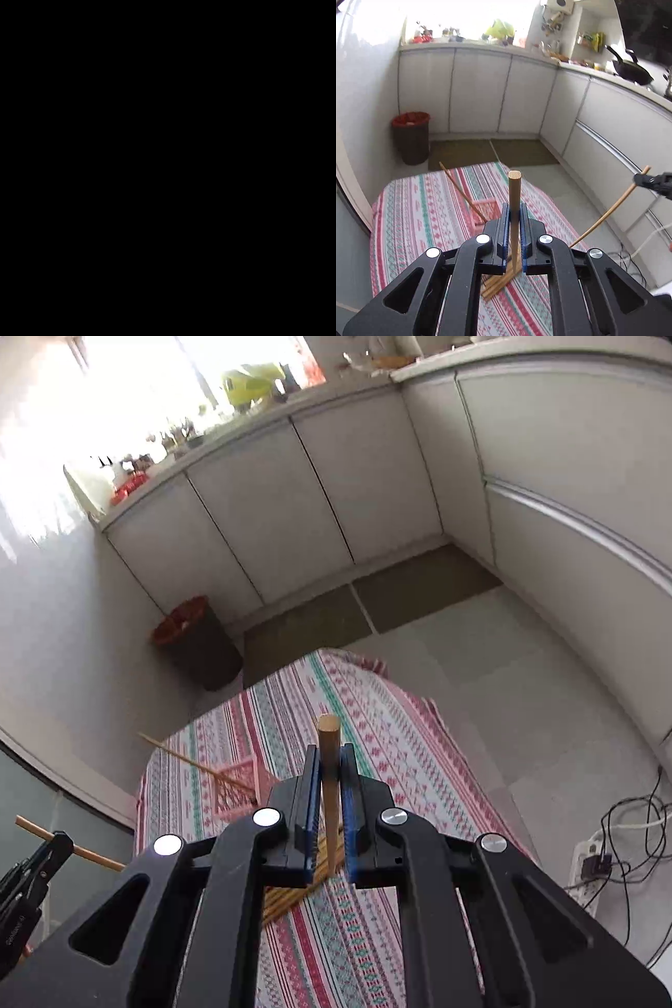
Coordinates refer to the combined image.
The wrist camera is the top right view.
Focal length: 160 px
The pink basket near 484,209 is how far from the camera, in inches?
15.7
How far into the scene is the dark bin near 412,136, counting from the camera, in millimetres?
842
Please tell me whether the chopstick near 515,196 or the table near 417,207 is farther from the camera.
table
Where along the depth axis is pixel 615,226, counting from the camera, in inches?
28.8
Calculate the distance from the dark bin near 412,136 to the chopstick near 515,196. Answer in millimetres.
951
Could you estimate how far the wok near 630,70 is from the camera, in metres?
0.622
